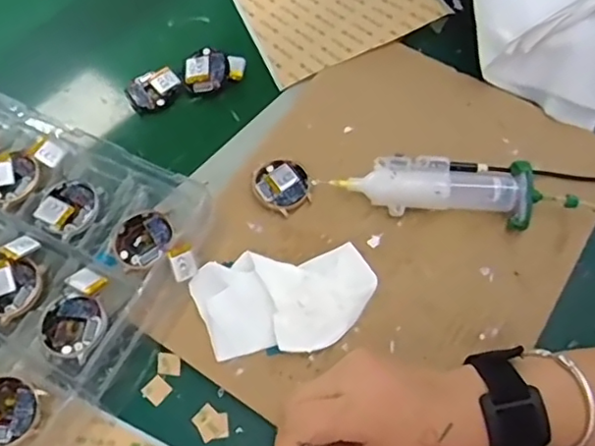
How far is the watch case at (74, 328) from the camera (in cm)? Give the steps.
Edges: (80, 294), (80, 364)
Actual size ≈ 4.7 cm
Size in the image = 364 − 294 = 70 px
Focal length ≈ 590 px
Distance from the camera = focal length × actual size / size in the image = 590 × 4.7 / 70 = 39.6 cm
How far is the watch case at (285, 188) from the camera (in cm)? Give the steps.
Edges: (252, 188), (310, 188)
Actual size ≈ 4.5 cm
Size in the image = 310 − 252 = 58 px
Distance from the camera = focal length × actual size / size in the image = 590 × 4.5 / 58 = 45.8 cm
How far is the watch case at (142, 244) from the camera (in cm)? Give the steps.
Edges: (113, 239), (172, 239)
Actual size ≈ 4.1 cm
Size in the image = 172 − 113 = 59 px
Distance from the camera = focal length × actual size / size in the image = 590 × 4.1 / 59 = 41.0 cm
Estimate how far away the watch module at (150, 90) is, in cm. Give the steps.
Edges: (130, 102), (181, 79)
Actual size ≈ 4.9 cm
Size in the image = √((181 − 130)² + (102 − 79)²) = 56 px
Distance from the camera = focal length × actual size / size in the image = 590 × 4.9 / 56 = 51.6 cm
